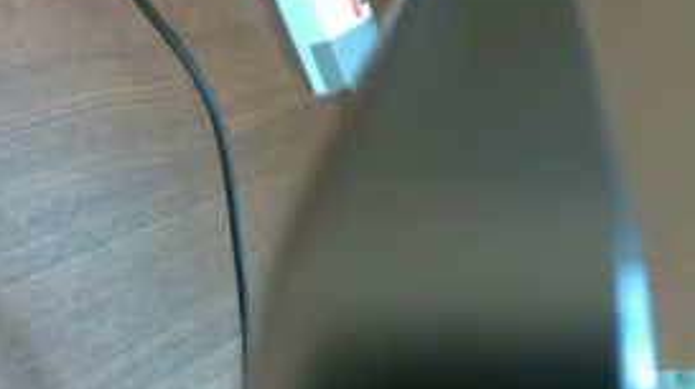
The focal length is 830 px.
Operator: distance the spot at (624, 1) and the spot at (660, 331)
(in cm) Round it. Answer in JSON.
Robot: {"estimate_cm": 33}
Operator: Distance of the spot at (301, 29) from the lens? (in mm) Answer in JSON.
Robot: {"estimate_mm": 482}
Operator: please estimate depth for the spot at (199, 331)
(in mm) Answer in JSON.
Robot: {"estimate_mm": 400}
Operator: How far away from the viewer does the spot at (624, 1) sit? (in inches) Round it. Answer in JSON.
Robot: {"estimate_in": 28}
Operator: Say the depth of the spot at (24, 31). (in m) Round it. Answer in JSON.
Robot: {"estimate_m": 0.36}
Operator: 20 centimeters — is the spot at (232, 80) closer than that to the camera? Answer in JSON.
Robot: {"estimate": false}
